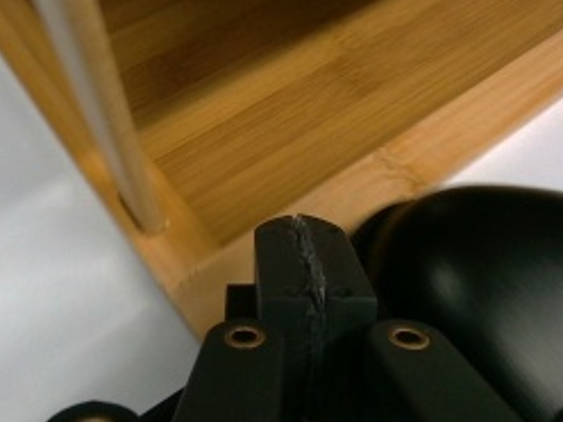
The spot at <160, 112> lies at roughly 17.6 cm from the camera.
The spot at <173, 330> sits 14.0 cm from the camera.
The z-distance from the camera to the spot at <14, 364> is 13.3 cm.
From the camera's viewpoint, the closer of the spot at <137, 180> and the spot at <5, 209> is the spot at <137, 180>.
